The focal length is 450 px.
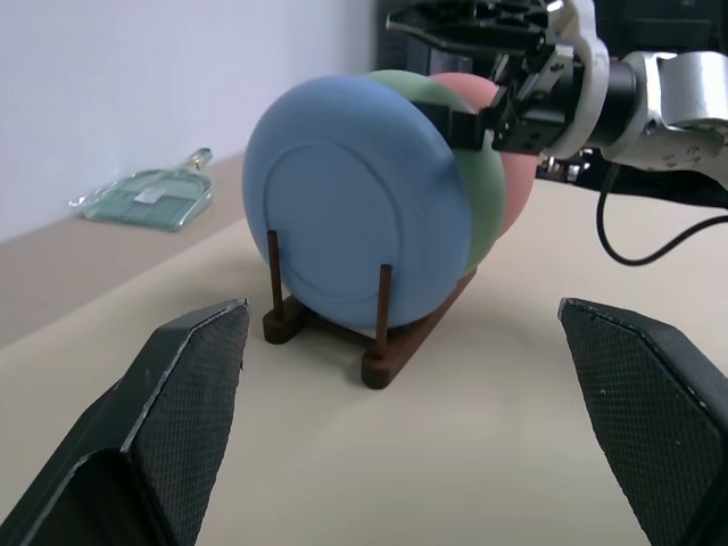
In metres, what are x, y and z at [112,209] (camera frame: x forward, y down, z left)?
(0.579, -0.085, 0.327)

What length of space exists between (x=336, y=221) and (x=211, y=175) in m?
0.52

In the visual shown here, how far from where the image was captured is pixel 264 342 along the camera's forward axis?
37.3 cm

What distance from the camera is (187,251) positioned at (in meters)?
0.51

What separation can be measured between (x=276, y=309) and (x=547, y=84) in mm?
247

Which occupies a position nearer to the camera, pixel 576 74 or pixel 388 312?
pixel 576 74

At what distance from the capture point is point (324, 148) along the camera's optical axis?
28.0 cm

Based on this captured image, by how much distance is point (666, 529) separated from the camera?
0.07 m

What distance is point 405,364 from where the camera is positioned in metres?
0.35

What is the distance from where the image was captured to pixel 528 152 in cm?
28.0

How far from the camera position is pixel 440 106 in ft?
0.99

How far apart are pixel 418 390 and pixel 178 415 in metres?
0.28

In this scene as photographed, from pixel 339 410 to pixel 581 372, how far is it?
0.793ft

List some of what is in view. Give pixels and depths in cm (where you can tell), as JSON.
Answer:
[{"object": "blue plate", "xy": [354, 193], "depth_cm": 28.3}, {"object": "green plate", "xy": [480, 199]}]

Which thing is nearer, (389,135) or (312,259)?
(389,135)

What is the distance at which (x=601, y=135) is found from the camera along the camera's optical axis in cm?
26.9

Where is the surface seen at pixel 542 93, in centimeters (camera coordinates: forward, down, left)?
(24.6, -10.1, -9.8)
